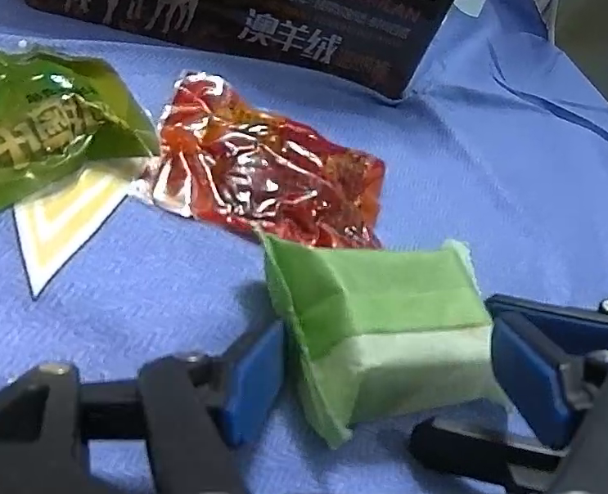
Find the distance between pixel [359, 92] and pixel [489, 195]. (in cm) Best guess: 8.5 centimeters.
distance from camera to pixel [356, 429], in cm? 15.7 centimeters or so.
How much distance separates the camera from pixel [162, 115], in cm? I'd estimate 21.3 centimeters.
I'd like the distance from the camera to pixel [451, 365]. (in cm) The camera is 15.4 centimeters from pixel [451, 365].
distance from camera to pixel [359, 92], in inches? 12.0 inches.
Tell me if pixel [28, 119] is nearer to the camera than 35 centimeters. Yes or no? yes
